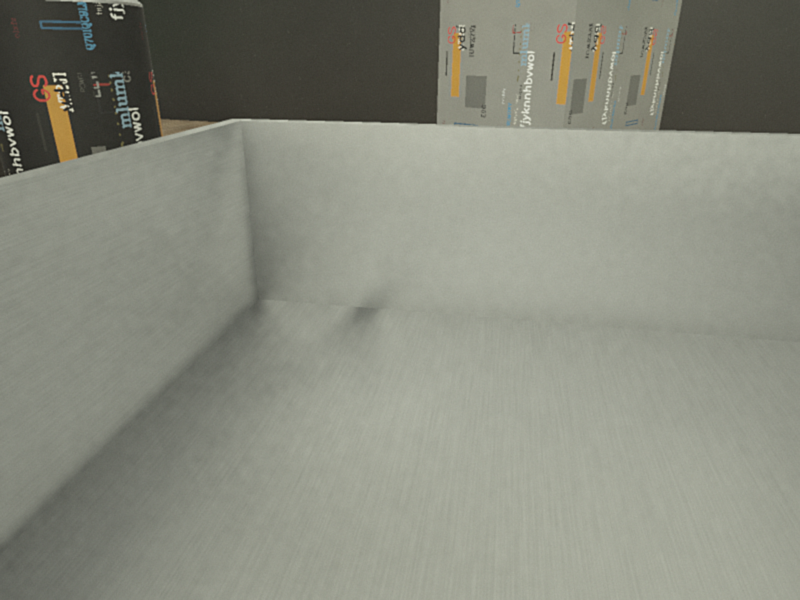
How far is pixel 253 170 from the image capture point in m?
0.224

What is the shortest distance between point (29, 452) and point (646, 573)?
135mm

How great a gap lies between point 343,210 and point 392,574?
14.1cm

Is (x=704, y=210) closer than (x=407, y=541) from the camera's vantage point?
No

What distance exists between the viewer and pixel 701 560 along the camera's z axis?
0.122 meters

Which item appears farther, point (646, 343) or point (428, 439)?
point (646, 343)

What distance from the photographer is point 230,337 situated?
214mm

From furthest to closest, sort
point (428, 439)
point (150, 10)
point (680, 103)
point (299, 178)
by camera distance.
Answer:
point (150, 10)
point (680, 103)
point (299, 178)
point (428, 439)

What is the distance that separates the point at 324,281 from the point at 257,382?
0.211 feet

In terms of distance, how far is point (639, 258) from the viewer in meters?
0.211

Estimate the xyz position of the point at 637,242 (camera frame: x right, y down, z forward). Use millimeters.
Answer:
(86, -21, 209)

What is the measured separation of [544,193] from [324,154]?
83 mm

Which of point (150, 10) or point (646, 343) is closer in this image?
point (646, 343)

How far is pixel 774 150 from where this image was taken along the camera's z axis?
18.9 cm

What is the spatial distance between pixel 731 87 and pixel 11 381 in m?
0.709

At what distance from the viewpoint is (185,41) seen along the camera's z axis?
0.813 m

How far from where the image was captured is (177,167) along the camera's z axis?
17.7 cm

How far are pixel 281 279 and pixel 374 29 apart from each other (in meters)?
0.583

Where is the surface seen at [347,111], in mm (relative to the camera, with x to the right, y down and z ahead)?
(-70, -253, 773)

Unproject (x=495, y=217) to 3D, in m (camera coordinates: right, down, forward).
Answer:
(0.036, -0.031, 0.214)

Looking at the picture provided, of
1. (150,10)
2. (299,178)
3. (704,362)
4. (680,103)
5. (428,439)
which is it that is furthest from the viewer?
(150,10)

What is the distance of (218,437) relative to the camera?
0.159m

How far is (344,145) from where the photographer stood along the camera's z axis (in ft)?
0.702
